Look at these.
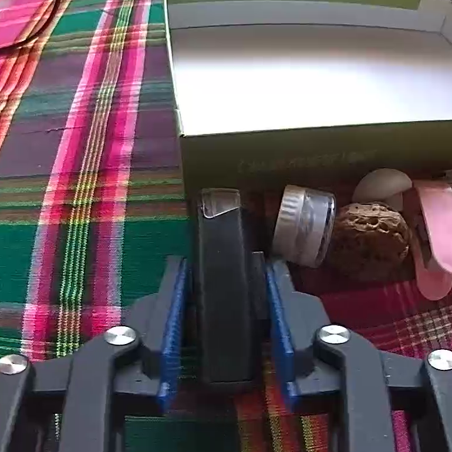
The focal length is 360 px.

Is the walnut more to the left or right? right
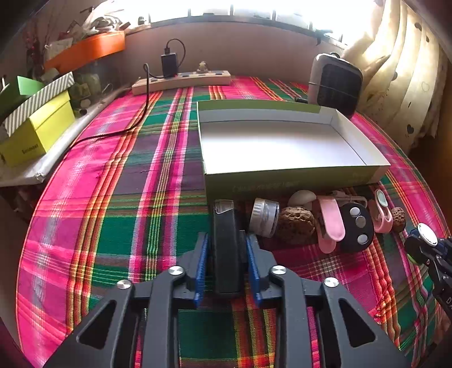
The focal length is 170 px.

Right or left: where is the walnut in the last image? right
